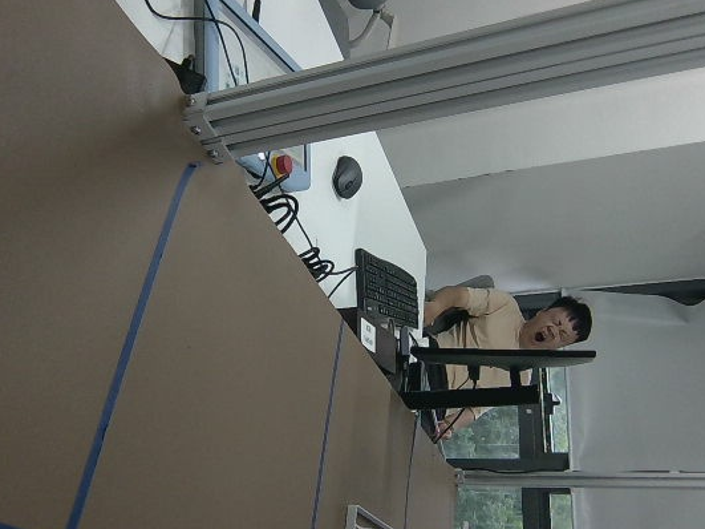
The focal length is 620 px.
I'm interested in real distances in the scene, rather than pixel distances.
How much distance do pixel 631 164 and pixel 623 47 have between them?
206.8 centimetres

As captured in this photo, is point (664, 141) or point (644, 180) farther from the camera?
point (644, 180)

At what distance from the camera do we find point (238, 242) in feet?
2.143

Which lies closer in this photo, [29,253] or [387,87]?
[29,253]

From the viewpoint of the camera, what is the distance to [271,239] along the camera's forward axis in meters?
0.727

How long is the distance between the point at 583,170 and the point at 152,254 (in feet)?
7.171

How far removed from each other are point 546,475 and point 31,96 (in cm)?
134.8

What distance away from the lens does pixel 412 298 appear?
164.0 cm

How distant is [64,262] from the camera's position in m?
0.425

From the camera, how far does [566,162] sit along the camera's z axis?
7.774ft

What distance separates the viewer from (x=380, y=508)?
98.9cm

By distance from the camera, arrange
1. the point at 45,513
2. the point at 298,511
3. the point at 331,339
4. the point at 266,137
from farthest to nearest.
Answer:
the point at 331,339 → the point at 298,511 → the point at 266,137 → the point at 45,513

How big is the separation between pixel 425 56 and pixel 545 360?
75.4cm

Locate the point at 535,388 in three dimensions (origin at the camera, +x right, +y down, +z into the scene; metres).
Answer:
(0.383, 0.260, 1.297)

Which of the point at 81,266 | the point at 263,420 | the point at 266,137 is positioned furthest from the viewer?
the point at 263,420

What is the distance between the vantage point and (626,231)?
270.3 cm

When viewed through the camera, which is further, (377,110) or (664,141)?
(664,141)

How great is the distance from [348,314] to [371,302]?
23.6 cm

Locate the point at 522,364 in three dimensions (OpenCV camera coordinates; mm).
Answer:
(329, 195, 1202)

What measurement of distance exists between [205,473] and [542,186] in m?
2.194

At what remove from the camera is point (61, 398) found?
0.408m

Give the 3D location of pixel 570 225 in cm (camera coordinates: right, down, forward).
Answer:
(93.1, -16.7, 269.0)

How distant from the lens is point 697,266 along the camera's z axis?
287.1 cm
